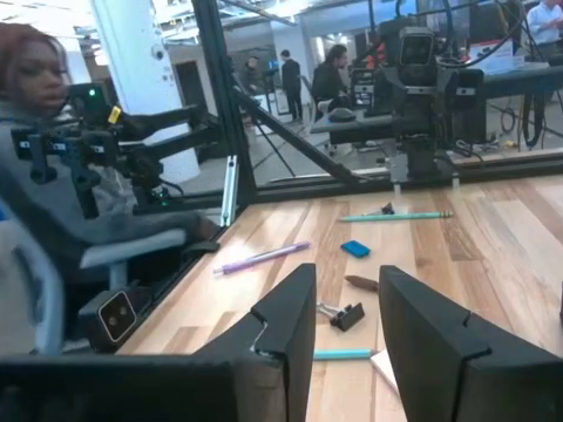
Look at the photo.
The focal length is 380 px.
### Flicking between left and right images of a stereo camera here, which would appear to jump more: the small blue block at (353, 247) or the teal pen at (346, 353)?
the teal pen

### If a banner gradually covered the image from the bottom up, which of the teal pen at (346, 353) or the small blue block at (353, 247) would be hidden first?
the teal pen

